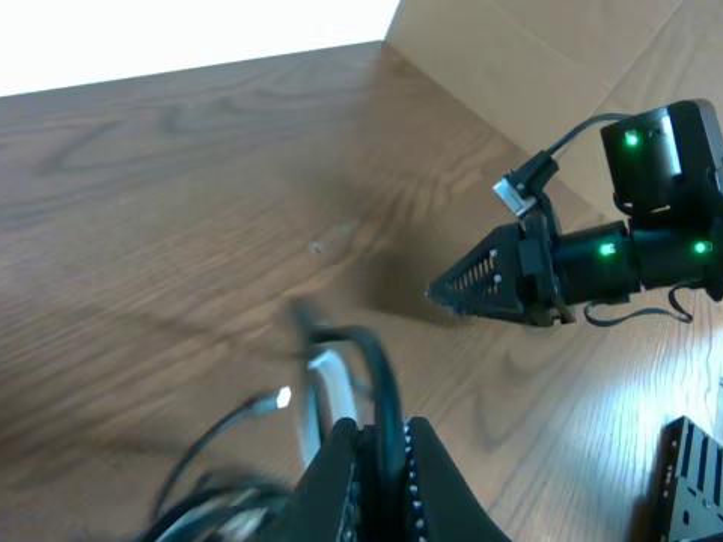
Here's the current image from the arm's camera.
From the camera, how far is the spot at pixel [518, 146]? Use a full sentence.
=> The photo places the spot at pixel [518, 146] at a depth of 893 mm.
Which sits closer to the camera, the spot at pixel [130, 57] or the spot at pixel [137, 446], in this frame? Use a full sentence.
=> Out of the spot at pixel [130, 57] and the spot at pixel [137, 446], closest to the camera is the spot at pixel [137, 446].
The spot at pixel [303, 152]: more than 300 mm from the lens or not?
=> yes
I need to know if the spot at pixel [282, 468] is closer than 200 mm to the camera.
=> no
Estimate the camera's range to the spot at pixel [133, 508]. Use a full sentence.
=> The camera sees the spot at pixel [133, 508] at a depth of 313 mm.
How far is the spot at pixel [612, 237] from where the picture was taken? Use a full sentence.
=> The spot at pixel [612, 237] has a depth from the camera of 337 mm.
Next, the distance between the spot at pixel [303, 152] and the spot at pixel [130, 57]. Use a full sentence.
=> The segment joining the spot at pixel [303, 152] and the spot at pixel [130, 57] has a length of 219 mm.
